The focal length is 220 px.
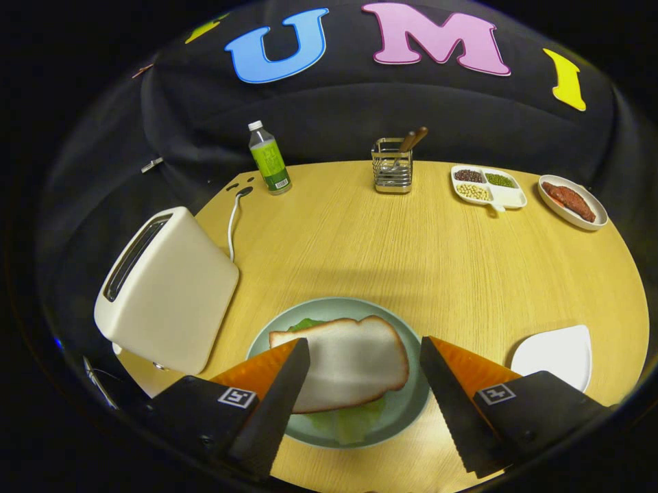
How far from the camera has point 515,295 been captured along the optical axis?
0.688 feet

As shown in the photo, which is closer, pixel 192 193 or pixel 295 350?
pixel 295 350

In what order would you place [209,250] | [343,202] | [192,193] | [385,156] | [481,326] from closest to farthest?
[481,326] → [209,250] → [385,156] → [343,202] → [192,193]

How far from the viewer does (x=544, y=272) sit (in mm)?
215

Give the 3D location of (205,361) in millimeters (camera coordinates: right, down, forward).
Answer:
(-174, 167, 227)

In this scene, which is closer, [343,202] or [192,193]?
[343,202]

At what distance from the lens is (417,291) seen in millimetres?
260

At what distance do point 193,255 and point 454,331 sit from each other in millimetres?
322

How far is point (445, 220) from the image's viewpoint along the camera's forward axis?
350mm

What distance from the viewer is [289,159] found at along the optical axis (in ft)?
2.248

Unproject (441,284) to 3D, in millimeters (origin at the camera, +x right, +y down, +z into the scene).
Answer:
(143, 56, 258)

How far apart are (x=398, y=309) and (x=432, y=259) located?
0.102 meters

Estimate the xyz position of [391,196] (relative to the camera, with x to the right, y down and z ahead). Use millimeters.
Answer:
(125, -121, 441)

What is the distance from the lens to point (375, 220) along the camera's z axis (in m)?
0.386

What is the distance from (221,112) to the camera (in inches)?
22.40

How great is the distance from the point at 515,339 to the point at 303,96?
29.67 inches

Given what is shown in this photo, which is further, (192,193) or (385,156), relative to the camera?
(192,193)

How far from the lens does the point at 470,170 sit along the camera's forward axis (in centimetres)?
43.0

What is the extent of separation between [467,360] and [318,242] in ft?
1.007

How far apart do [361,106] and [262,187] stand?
379 mm

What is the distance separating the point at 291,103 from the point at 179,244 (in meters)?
0.561

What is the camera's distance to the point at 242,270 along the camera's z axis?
361 millimetres

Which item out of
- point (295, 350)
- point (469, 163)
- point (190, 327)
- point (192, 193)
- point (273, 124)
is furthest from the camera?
point (192, 193)
